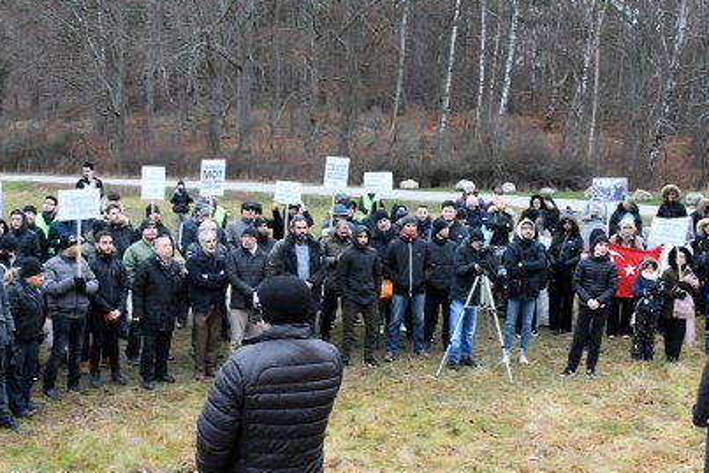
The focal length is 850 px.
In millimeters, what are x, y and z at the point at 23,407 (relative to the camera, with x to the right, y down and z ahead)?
(-3469, 1791, 8882)

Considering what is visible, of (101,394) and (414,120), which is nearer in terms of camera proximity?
(101,394)

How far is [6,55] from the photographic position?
1750 inches

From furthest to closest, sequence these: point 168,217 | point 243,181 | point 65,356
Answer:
point 243,181
point 168,217
point 65,356

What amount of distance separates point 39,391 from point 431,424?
4559 millimetres

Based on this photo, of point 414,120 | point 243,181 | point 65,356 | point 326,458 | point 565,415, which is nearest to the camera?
point 326,458

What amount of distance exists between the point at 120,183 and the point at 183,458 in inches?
1074

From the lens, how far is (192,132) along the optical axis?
4385 cm

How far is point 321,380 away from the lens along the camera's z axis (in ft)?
13.1

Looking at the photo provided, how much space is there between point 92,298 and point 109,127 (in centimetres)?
3502

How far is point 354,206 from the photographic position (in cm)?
1464

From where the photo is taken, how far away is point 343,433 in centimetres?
850

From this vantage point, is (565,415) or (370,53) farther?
(370,53)

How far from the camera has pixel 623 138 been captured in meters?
40.3

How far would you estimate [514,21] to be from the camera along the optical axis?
116 ft

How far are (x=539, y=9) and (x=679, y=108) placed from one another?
489 inches

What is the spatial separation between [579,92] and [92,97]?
22.6m

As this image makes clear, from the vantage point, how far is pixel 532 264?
11128 millimetres

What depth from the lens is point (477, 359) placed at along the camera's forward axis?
11739mm

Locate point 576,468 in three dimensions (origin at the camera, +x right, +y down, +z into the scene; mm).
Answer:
(1980, 2074, 7523)

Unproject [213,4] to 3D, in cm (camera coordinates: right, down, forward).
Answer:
(-611, -1006, 3747)

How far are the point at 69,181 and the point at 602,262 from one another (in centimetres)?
2768

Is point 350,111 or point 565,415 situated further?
point 350,111
